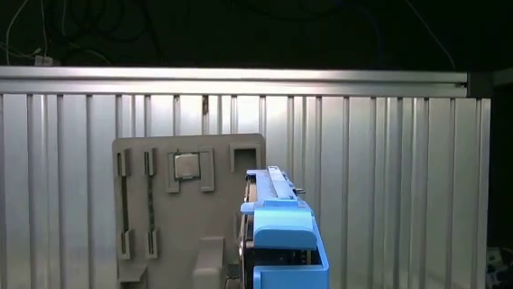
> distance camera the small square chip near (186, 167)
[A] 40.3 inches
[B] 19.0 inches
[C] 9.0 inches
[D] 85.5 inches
[B] 19.0 inches
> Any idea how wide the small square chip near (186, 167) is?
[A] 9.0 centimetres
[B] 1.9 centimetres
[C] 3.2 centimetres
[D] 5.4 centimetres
[C] 3.2 centimetres
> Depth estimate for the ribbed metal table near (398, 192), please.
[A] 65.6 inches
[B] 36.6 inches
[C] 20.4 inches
[C] 20.4 inches
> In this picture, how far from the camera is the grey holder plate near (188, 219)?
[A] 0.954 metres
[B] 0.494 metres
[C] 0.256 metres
[B] 0.494 metres
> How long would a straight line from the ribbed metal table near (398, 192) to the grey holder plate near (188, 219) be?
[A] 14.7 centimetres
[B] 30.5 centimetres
[B] 30.5 centimetres
